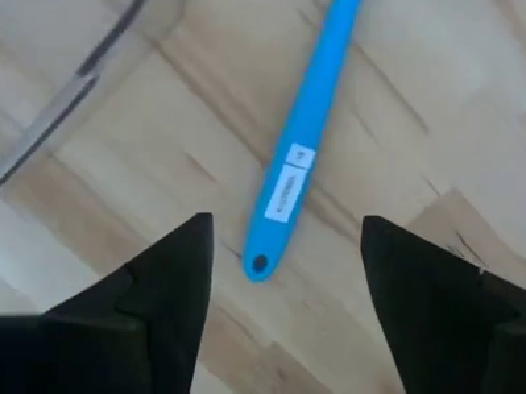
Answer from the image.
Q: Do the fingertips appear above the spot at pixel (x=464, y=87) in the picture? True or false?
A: false
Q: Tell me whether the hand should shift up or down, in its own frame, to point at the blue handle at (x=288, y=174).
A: down
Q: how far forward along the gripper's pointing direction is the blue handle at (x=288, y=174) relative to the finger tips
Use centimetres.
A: 9.6
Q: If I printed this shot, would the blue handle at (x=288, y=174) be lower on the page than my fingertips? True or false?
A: false
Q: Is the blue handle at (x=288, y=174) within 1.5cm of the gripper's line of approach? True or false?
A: false
